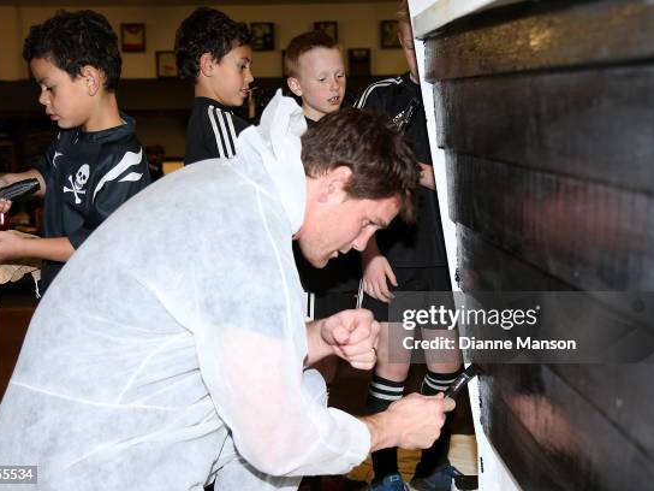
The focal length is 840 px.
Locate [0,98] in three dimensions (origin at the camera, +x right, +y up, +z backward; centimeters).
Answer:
(-370, 167, -955)

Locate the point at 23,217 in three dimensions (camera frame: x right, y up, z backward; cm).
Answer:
(-272, 25, -755)

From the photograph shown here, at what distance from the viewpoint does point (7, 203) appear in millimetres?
2315

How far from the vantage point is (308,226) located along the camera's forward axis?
1340mm

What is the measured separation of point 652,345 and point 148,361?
77 cm

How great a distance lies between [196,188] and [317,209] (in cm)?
19

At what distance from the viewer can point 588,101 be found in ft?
2.49

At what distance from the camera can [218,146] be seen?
7.34 ft

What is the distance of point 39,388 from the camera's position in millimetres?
1259

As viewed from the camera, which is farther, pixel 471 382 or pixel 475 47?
pixel 471 382

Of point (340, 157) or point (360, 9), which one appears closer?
point (340, 157)

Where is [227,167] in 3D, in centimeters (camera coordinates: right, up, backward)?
(-15, 12, -131)

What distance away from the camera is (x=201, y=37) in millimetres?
2400

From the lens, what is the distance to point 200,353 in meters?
1.20

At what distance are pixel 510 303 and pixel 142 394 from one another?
57 centimetres

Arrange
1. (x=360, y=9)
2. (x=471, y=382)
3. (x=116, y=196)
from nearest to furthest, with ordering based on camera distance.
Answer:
(x=471, y=382) → (x=116, y=196) → (x=360, y=9)

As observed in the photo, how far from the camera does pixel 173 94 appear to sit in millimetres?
9732

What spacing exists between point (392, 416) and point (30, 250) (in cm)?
105

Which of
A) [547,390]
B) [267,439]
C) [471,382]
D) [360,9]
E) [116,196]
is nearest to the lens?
[547,390]

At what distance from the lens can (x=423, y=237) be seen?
2422 millimetres

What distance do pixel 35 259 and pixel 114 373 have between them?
4.03 feet

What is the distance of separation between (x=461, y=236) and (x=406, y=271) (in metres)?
0.99

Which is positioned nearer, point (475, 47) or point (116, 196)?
point (475, 47)
